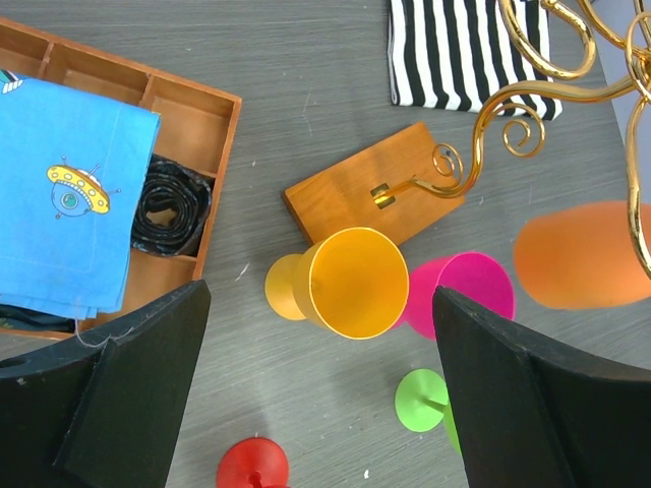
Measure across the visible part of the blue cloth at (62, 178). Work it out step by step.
True size ≈ 17.9 cm
Endpoints: (36, 309), (81, 91)
Size in pixels = √((81 − 36)² + (309 − 91)²) = 223 px
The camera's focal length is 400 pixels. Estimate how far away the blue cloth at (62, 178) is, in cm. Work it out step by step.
Distance from the camera = focal length × true size ÷ size in pixels = 400 × 17.9 ÷ 223 = 32.1 cm
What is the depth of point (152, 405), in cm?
10.1
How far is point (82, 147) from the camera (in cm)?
32.0
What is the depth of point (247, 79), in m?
0.46
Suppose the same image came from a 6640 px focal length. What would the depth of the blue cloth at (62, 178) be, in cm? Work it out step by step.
Distance from the camera = focal length × true size ÷ size in pixels = 6640 × 17.9 ÷ 223 = 533.0 cm
